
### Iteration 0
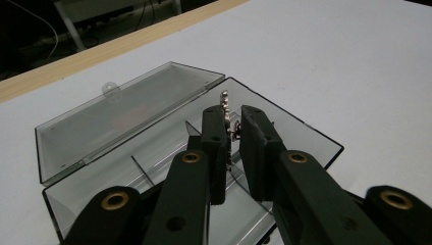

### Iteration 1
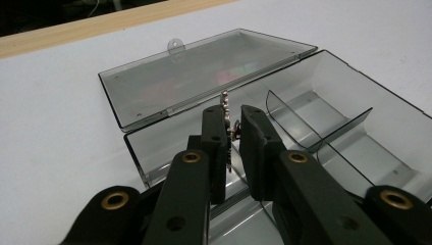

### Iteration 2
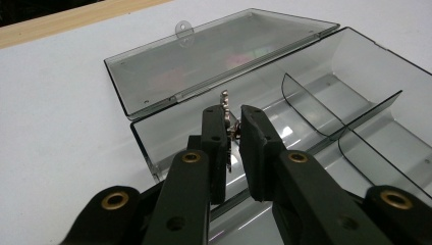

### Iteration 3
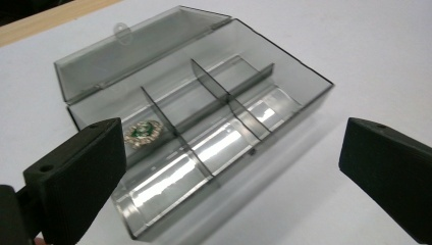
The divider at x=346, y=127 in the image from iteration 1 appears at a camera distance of 17.1cm.
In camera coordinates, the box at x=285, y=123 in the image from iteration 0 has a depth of 19.8cm.
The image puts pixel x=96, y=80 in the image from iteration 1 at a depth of 23.1cm.
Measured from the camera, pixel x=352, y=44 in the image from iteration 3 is 26.6cm away.
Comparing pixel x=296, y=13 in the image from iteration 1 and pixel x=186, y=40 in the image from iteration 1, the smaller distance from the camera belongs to pixel x=186, y=40 in the image from iteration 1.
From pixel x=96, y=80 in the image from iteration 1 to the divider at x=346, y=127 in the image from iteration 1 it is 24.0cm.
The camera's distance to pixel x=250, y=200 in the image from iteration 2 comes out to 14.1cm.
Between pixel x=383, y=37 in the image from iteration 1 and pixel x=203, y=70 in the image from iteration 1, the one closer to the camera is pixel x=203, y=70 in the image from iteration 1.
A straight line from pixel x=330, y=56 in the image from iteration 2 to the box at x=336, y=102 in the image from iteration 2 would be 4.5cm long.
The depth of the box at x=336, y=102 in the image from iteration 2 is 18.8cm.
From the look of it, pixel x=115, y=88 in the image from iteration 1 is 21.9cm from the camera.
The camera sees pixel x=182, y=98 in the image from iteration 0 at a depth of 20.9cm.
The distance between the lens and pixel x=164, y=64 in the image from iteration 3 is 22.0cm.
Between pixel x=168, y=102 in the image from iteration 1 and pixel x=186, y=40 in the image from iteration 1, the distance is 11.2cm.
